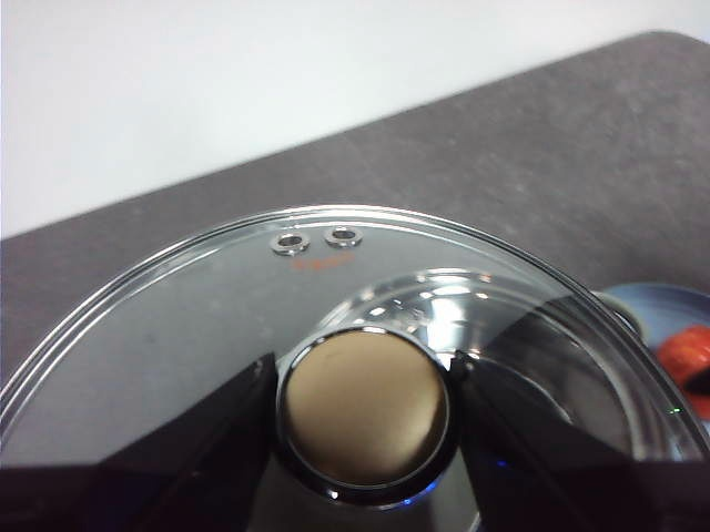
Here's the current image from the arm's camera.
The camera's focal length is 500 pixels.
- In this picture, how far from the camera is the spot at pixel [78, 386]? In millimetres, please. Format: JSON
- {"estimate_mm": 169}
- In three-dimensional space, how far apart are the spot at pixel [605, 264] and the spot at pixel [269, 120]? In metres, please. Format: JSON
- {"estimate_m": 0.532}
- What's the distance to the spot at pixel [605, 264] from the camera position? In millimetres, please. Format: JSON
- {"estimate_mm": 584}
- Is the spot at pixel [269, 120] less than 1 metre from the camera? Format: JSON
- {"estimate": true}
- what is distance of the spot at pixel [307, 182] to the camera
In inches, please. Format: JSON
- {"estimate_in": 30.3}
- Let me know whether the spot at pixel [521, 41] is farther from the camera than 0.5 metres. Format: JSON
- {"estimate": true}
